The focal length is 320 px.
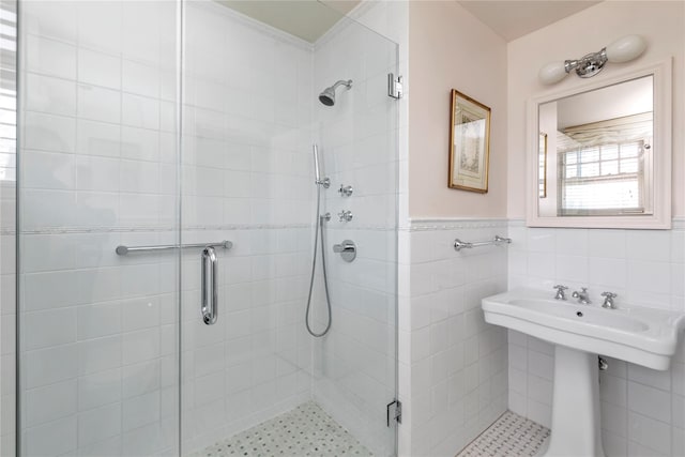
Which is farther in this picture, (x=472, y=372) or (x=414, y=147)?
(x=472, y=372)

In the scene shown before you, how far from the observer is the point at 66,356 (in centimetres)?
122

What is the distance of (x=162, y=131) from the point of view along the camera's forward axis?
4.57 feet

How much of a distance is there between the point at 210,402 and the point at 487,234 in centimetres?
165

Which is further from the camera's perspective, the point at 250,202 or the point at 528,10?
the point at 528,10

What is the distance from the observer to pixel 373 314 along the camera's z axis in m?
1.57

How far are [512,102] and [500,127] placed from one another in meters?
0.20

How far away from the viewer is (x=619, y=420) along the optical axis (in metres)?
1.64

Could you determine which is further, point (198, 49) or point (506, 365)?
point (506, 365)

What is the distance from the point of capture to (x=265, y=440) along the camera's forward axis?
57.4 inches

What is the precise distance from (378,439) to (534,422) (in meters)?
1.05

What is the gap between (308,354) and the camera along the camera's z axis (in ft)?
5.24

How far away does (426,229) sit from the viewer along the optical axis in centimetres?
152

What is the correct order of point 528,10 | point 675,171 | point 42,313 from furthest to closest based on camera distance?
point 528,10 > point 675,171 > point 42,313

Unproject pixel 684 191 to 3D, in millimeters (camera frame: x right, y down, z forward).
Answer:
(1531, -168, 1440)

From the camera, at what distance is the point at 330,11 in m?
1.50

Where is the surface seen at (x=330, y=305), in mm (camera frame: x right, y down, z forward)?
(-61, 385, 1606)

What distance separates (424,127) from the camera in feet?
5.00

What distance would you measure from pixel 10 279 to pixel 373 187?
1438 millimetres

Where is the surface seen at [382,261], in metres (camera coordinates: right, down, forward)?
(0.19, 0.16, 1.55)

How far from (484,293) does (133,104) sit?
1.98 meters

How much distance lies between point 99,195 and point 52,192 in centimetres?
14

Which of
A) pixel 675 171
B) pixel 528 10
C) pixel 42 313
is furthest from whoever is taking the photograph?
pixel 528 10
